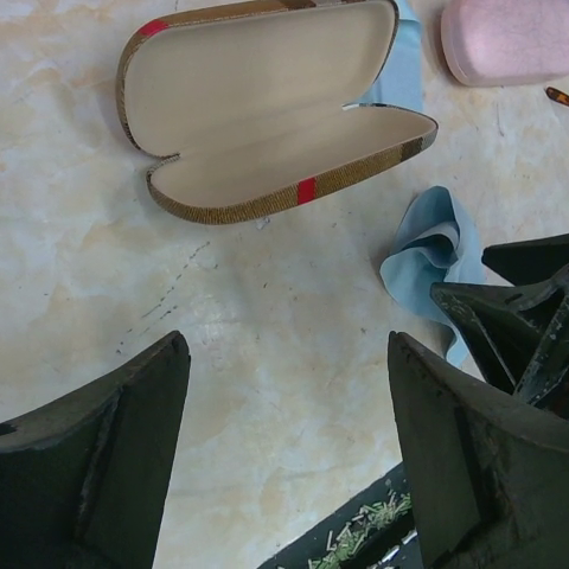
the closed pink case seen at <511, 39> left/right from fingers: 153 millimetres right
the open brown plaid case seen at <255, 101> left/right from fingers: 18 millimetres left
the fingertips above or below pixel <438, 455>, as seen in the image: above
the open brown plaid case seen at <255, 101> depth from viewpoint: 240 millimetres
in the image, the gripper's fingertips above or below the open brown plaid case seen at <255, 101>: below
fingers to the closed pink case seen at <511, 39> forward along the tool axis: 255 millimetres
